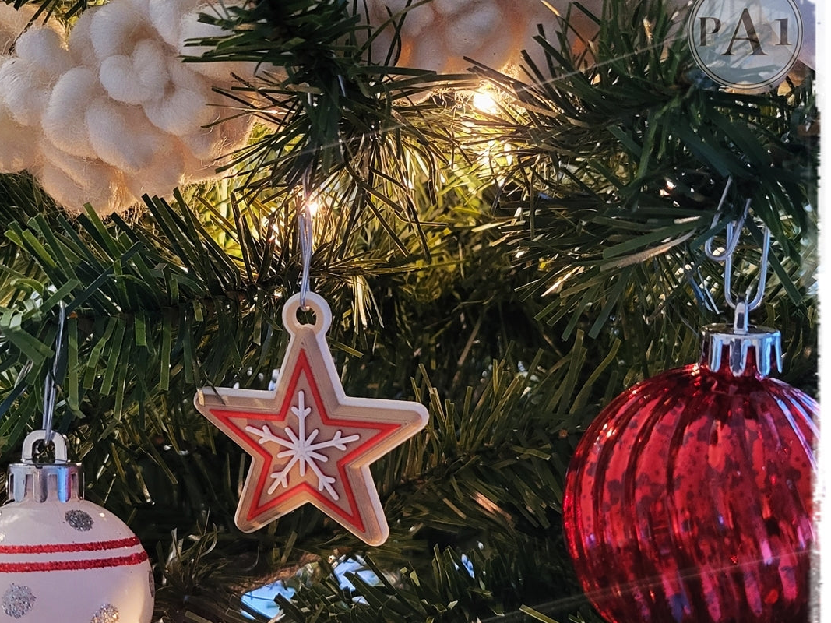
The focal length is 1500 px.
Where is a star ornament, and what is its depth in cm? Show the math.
Position in the image: (311, 434)
Edge pixels: (283, 307), (370, 544)
Span in pixels = √((370 - 283)² + (544 - 307)²) = 252 px
True span ≈ 7.4 cm
Distance from the camera = focal length × true span / span in pixels = 1500 × 7.4 / 252 = 44.0 cm
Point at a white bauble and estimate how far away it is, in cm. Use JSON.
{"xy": [47, 591], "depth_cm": 41.4}
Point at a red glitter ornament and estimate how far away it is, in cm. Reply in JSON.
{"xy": [702, 508], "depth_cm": 38.7}
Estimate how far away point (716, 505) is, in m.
0.387
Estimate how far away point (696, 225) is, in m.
0.383
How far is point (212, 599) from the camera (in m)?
0.469
